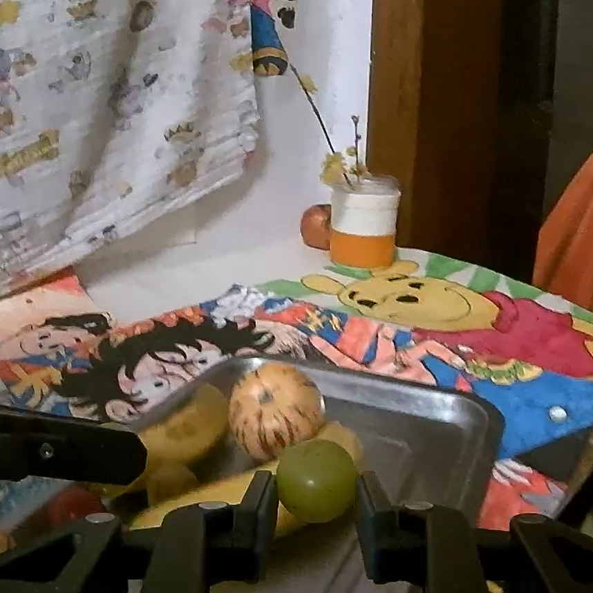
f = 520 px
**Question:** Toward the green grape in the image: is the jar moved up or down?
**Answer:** Down

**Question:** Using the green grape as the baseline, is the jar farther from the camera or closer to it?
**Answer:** Farther

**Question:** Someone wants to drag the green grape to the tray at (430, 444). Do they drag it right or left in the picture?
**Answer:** Right

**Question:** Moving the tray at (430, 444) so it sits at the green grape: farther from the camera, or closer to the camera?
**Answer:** Closer

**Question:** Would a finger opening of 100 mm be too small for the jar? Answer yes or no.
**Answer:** No

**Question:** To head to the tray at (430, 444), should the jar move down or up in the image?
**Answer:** Down

